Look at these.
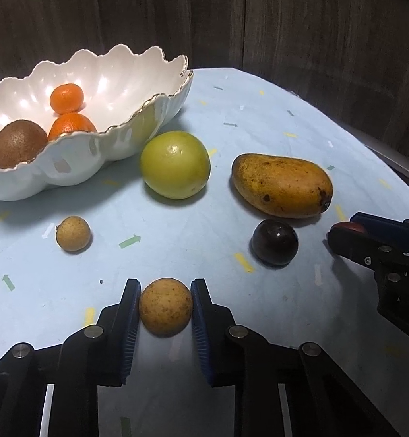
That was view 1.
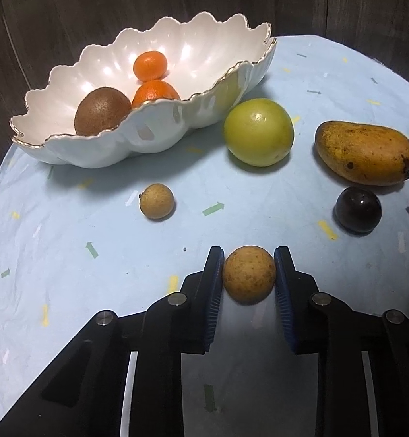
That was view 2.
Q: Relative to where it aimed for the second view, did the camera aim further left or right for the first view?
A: right
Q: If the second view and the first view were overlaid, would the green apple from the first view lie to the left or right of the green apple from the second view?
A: left
